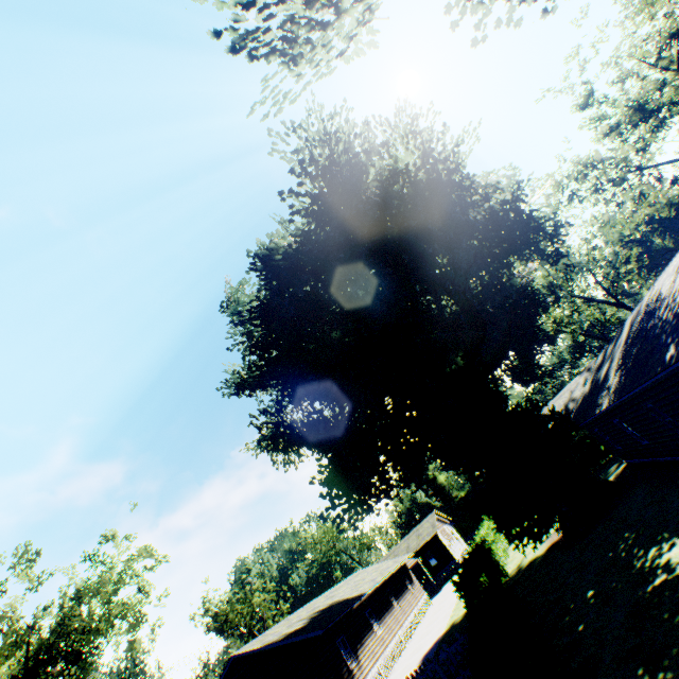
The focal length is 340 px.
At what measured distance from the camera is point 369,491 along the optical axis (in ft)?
80.5

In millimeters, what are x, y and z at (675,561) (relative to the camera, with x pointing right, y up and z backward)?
(9234, -6112, -9336)

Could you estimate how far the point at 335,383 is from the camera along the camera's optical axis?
22.8 metres

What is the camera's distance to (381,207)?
61.9 ft

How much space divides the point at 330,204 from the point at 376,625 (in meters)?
31.9

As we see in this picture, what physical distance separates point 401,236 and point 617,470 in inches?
859

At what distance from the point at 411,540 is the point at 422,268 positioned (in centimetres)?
4118

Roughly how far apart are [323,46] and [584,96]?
30.1 metres

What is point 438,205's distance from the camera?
14.7 meters

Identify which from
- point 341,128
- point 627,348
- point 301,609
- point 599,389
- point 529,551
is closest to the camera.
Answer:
point 627,348

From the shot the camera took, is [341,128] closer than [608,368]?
No

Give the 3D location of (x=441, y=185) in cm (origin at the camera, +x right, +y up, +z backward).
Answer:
(456, 688, -1513)

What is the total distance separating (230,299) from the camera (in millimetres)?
29688

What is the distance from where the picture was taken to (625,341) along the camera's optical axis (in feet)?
53.9

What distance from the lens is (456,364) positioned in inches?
916

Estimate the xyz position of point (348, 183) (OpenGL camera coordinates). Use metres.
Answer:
(0.42, 7.29, -15.81)

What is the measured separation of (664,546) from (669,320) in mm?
6906

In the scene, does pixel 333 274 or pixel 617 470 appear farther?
pixel 617 470

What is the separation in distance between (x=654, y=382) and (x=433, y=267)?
11512mm

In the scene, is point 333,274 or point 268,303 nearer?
point 333,274

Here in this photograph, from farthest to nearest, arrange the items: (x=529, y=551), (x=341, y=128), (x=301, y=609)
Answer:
(x=301, y=609), (x=529, y=551), (x=341, y=128)

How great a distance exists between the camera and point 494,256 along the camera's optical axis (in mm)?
21656

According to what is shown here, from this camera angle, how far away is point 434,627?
24906mm
